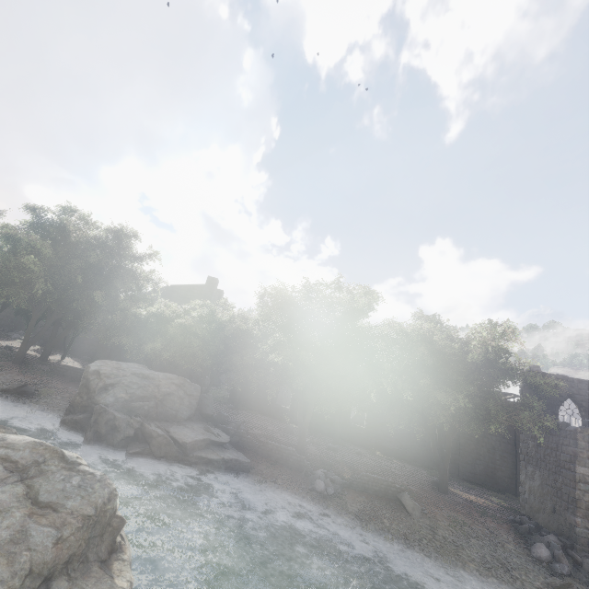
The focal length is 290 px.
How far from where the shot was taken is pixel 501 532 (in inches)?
625

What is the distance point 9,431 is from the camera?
27.6ft

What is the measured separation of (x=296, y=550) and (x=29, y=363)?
2190 centimetres

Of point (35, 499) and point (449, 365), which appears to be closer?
point (35, 499)

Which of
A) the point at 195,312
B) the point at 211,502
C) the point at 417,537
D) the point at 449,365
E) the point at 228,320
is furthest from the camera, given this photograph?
the point at 195,312

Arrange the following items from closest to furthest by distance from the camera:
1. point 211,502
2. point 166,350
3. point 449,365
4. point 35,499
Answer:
point 35,499
point 211,502
point 449,365
point 166,350

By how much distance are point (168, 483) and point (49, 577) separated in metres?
8.01

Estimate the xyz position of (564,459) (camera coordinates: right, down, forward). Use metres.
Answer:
(15.35, 9.39, 16.73)

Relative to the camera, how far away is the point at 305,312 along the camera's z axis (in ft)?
59.9

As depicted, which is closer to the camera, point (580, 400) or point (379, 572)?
point (379, 572)

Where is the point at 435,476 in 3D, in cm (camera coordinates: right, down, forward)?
(1172, 1508, 2444)

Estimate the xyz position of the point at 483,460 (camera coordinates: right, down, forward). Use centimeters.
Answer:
(1810, 1590, 2819)

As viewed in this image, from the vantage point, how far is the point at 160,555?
31.2ft

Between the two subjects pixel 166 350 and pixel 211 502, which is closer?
pixel 211 502

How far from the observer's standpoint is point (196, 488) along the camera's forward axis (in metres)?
13.3

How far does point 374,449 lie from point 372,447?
234 mm

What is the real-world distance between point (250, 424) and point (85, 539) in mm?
17369

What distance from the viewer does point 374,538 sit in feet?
42.4

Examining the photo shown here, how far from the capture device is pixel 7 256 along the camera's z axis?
17.6 m

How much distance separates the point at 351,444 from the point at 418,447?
267 inches

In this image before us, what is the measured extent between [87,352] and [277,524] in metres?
32.4

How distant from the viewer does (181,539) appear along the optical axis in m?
10.4

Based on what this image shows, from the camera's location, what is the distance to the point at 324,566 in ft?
35.6
